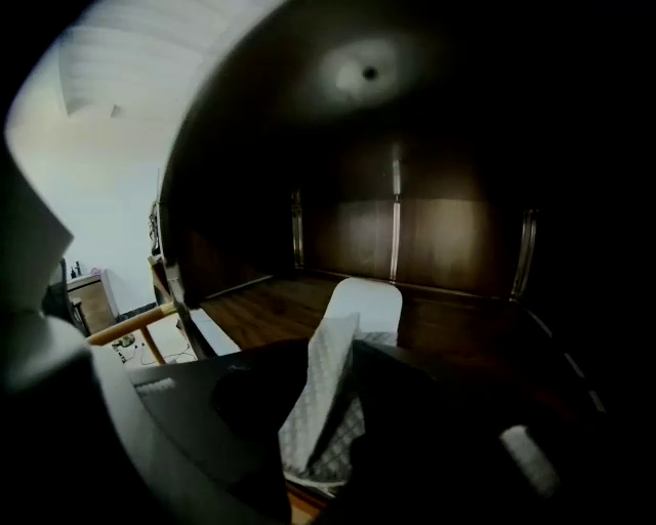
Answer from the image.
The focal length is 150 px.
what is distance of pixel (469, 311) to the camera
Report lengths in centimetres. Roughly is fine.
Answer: 24 centimetres
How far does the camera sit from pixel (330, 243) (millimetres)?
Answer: 531 millimetres
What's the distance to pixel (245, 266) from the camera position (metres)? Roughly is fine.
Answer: 0.43 metres
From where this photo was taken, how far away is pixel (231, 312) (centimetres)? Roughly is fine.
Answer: 26 centimetres
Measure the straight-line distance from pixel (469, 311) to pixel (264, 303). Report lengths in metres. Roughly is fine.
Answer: 0.42 metres
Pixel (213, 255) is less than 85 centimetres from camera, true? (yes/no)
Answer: Yes
